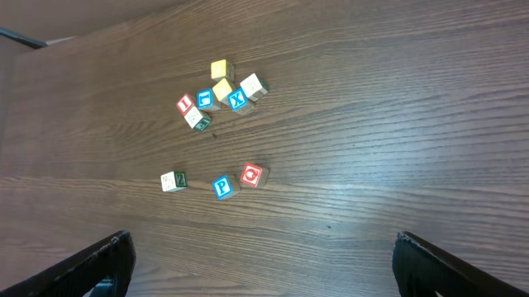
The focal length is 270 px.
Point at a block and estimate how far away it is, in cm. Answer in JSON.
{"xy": [226, 188], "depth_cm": 42.4}
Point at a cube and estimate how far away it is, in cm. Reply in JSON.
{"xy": [173, 178], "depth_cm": 47.2}
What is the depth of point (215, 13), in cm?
52.0
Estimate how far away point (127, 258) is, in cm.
9.1
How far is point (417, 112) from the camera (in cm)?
35.5
